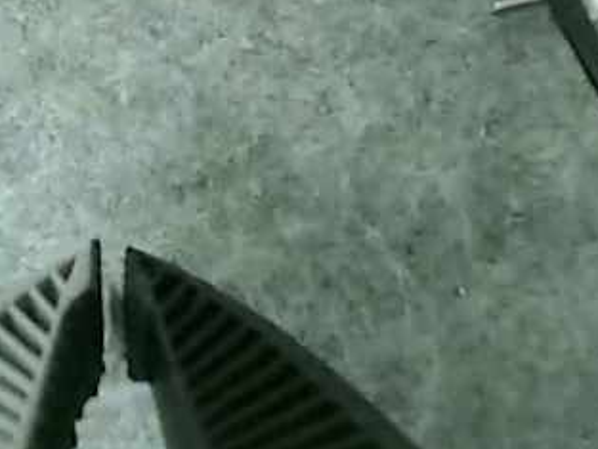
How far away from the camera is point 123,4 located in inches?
6.93

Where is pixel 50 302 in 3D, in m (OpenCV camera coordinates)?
(-0.032, 0.010, 0.109)

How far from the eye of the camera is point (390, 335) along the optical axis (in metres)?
0.164

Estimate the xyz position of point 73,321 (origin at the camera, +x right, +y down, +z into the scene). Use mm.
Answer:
(-28, 12, 105)

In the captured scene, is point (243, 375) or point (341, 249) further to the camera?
point (341, 249)

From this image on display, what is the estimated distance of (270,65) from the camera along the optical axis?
172mm

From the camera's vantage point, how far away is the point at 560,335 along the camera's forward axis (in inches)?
6.40

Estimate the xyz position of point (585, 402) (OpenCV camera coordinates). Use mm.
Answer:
(49, 30, 161)

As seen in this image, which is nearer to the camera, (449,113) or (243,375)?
(243,375)

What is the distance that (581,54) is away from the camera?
164mm

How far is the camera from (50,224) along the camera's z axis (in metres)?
0.171

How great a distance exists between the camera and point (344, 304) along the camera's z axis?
6.50 inches

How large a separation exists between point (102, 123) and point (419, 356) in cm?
7.6

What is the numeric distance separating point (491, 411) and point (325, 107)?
6.3 cm

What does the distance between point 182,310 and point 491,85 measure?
88 millimetres

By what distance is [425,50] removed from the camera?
17.1 cm

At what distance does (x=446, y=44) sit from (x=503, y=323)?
54 millimetres

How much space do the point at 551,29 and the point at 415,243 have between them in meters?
0.049

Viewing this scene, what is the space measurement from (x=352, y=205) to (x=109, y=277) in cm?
4.9

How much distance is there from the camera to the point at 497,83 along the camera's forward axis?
0.169 metres

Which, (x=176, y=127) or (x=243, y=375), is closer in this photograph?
(x=243, y=375)
